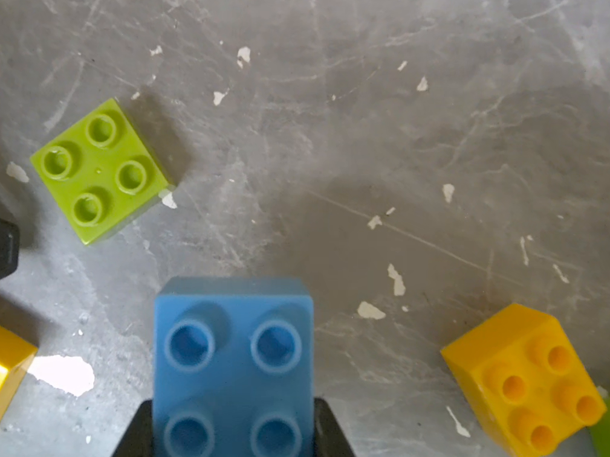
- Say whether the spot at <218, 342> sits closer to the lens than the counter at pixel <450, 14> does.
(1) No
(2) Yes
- 2
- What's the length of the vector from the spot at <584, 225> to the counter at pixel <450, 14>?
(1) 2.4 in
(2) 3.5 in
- 2
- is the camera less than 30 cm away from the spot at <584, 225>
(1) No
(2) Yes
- 2
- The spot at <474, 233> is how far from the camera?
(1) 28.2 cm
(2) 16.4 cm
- 2
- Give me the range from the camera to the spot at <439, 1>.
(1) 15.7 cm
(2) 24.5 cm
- 1
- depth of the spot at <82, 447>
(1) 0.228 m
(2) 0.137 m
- 2
